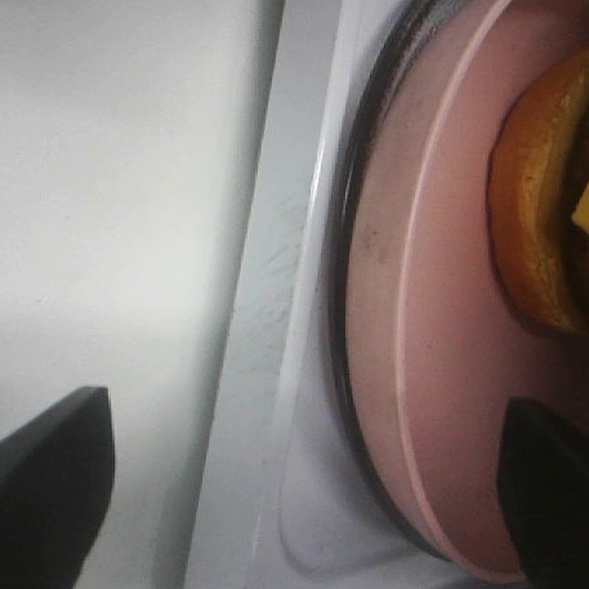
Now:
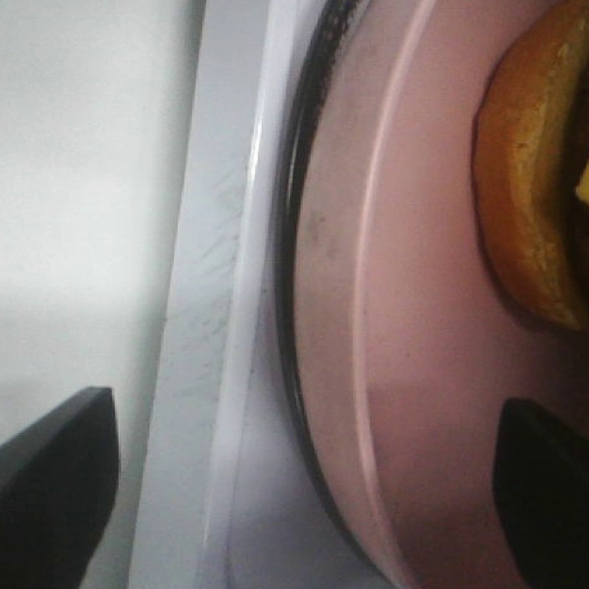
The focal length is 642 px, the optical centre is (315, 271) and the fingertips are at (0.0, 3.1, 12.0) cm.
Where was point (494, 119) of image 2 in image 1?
[507, 156]
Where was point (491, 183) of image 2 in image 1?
[503, 209]
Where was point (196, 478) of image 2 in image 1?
[257, 436]
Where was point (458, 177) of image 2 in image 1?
[477, 204]
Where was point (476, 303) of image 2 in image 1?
[485, 310]
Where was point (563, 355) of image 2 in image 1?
[561, 356]
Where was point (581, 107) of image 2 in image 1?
[579, 148]
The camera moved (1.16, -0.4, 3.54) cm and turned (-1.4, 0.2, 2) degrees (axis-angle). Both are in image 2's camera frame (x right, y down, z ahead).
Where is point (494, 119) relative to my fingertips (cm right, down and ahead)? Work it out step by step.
In image 1: (507, 156)
Lens distortion: small, but the parallax is too slight for a reliable depth
Depth ≈ 18.2 cm
Right of the camera = (x - centre x) * depth / focal length = (494 - 315) * 18.2 / 642 = 5.1 cm
Down from the camera = (y - centre y) * depth / focal length = (119 - 271) * 18.2 / 642 = -4.3 cm
Offset = (right, down, depth) - fingertips = (5.1, -4.3, 18.2) - (0.0, 3.1, 12.0) = (5.1, -7.4, 6.2) cm
Between the fingers? no
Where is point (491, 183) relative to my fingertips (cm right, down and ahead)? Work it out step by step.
In image 1: (503, 209)
Lens distortion: small
With the camera's turn undone = (503, 209) rotated by (1.4, -0.2, -2) degrees = (499, 187)
Parallax in x = 499 - 491 = 8 px, too small to triangulate
Depth ≈ 18.4 cm
Right of the camera = (x - centre x) * depth / focal length = (491 - 315) * 18.4 / 642 = 5.0 cm
Down from the camera = (y - centre y) * depth / focal length = (183 - 271) * 18.4 / 642 = -2.5 cm
Offset = (right, down, depth) - fingertips = (5.0, -2.5, 18.4) - (0.0, 3.1, 12.0) = (5.0, -5.6, 6.4) cm
Between the fingers? no
